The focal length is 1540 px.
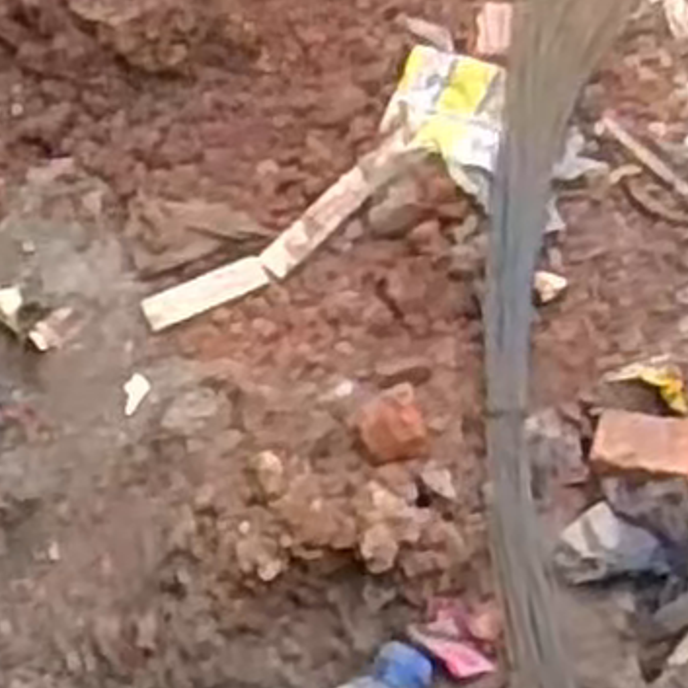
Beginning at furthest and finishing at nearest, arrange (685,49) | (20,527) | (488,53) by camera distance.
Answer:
(685,49), (488,53), (20,527)

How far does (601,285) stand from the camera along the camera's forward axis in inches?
42.56

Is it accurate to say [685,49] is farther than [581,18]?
Yes

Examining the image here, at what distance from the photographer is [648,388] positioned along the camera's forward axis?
1.037m

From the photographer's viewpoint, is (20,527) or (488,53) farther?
(488,53)

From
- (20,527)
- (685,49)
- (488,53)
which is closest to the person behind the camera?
(20,527)

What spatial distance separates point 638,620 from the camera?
36.80 inches

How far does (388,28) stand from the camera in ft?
3.929

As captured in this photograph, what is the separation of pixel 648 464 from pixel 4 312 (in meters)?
0.443

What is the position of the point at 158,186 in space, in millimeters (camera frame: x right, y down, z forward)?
(-131, -111, 1112)

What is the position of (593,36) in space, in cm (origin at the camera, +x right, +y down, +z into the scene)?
(19.1, -23.4, 120.2)

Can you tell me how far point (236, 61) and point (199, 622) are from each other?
1.454 feet

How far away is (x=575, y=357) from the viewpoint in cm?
104.3

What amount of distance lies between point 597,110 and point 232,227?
29.6cm

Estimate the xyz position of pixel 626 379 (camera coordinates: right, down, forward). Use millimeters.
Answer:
(190, 24, 1037)

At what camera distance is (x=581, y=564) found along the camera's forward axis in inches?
37.41

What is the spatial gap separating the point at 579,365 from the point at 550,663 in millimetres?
235

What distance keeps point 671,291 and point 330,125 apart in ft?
0.904

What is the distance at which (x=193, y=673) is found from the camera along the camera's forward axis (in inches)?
36.21

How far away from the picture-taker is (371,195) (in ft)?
3.583

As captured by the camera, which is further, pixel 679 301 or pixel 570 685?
pixel 679 301

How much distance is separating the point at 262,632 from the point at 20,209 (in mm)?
375

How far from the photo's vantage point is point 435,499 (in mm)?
964
